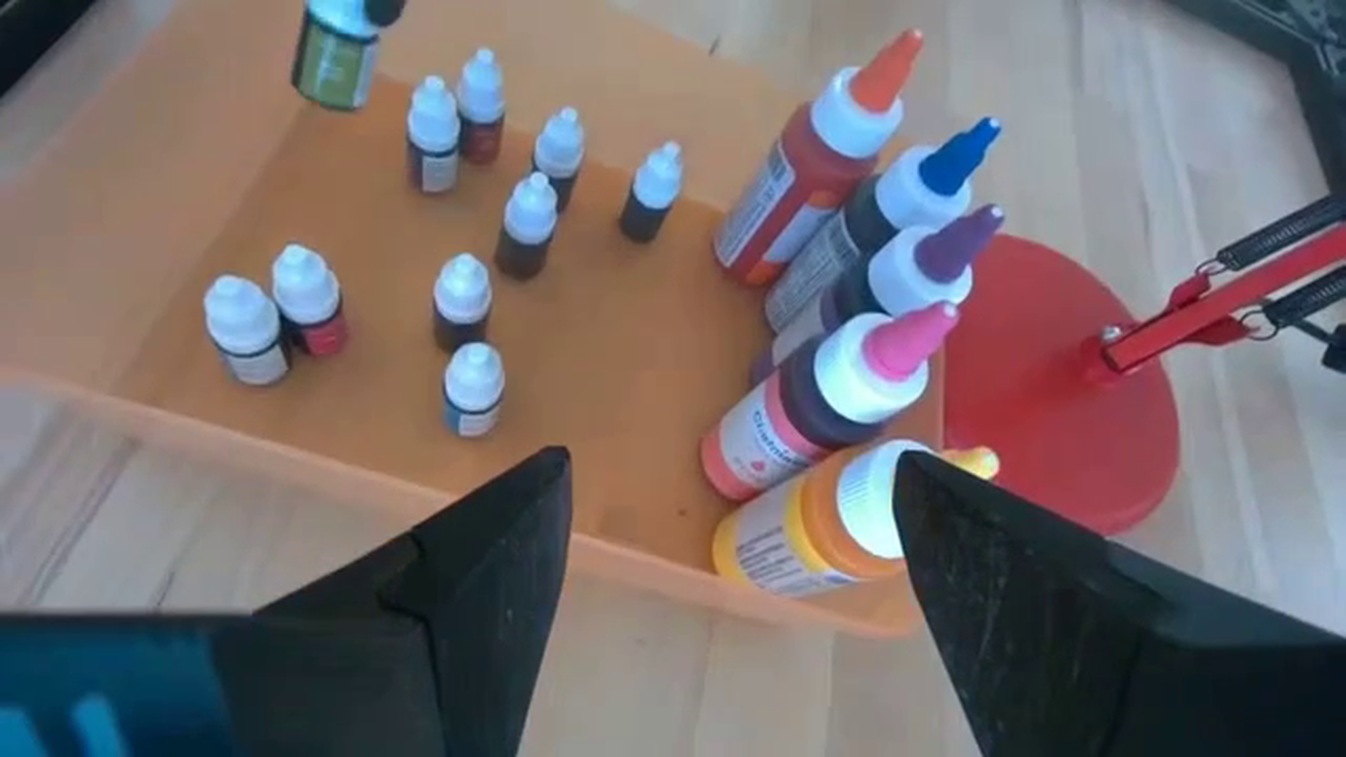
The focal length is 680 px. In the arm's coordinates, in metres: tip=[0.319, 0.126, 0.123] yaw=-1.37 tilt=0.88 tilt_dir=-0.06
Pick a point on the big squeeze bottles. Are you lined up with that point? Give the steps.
Big squeeze bottles: pixel (854, 379)
Where the gripper would land, going straight down: (584, 615)
Offset right in the picture ≈ 0.052 m
Offset up in the picture ≈ 0.048 m
Picture right, in the arm's axes = (cos(yaw), sin(yaw)) = (cos(-1.37), sin(-1.37)) = (0.199, -0.980)
Picture up, in the arm's axes = (-sin(yaw), cos(yaw)) = (0.980, 0.199)
Move = offset right × picture right + offset up × picture up = 0.052 × (0.199, -0.980) + 0.048 × (0.980, 0.199) = (0.057, -0.041) m
Target = tip + move = (0.319, 0.126) + (0.057, -0.041) = (0.376, 0.085) m
Distance to move = √(0.057² + (-0.041)²) = 0.070 m
Lined up (within 0.02 m)? 0.070 ≥ 0.02, so no
